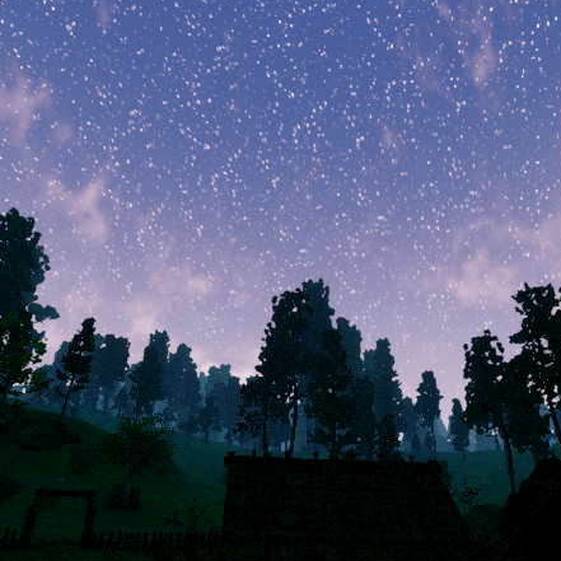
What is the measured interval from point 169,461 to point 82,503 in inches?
923

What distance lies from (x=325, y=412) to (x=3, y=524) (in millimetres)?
49225

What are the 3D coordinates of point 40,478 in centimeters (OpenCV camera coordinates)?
(-2946, 2455, 4798)

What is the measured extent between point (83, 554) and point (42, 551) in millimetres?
2616

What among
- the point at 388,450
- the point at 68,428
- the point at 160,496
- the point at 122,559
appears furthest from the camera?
the point at 388,450

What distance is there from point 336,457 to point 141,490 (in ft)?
137

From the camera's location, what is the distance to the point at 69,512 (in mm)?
40427

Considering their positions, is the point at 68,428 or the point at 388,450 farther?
the point at 388,450

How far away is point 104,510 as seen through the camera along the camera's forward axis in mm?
41464

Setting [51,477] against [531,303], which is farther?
[531,303]

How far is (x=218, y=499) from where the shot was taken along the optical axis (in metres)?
58.7

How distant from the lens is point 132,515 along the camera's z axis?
41280 millimetres

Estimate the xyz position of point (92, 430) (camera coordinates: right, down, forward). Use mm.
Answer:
(-28112, 22743, 59188)

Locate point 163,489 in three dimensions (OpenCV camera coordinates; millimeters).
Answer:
(-16739, 30155, 55734)

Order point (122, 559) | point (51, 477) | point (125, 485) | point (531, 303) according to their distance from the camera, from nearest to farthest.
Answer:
point (122, 559) < point (125, 485) < point (51, 477) < point (531, 303)

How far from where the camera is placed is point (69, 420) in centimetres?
5878

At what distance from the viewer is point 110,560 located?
82.7ft

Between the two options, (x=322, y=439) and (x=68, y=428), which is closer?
(x=68, y=428)

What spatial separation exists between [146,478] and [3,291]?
162ft

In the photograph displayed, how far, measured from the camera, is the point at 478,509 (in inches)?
2099

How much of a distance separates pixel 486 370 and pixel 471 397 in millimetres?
5079

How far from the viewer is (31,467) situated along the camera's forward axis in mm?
49706

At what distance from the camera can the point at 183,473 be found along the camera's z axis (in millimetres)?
67000
